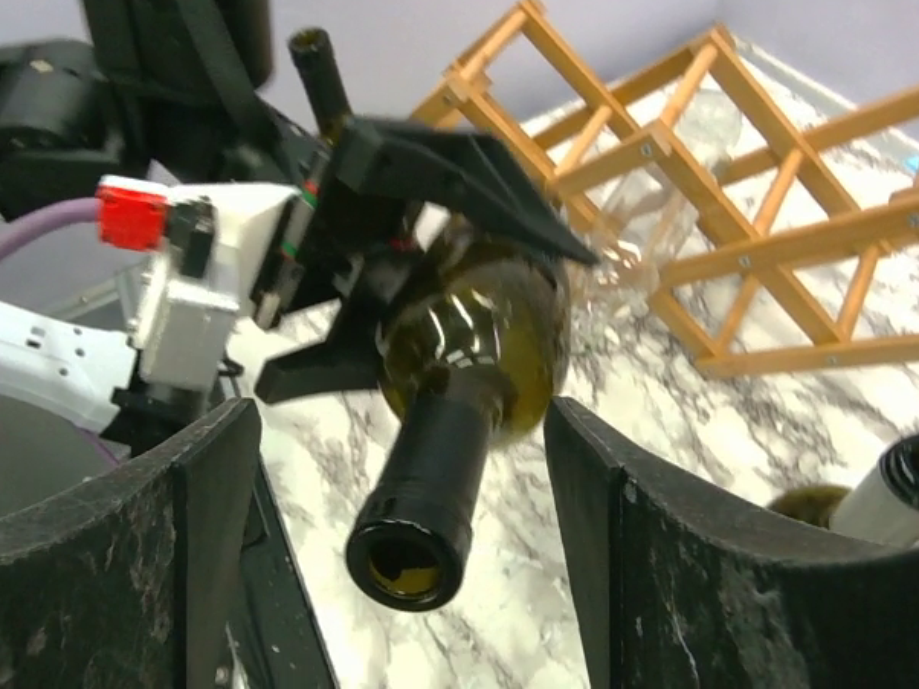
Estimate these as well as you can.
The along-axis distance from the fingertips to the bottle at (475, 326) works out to 6.7 cm.
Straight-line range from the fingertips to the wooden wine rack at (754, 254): 37.1 cm.
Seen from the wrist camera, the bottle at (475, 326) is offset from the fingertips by 2.2 cm right.
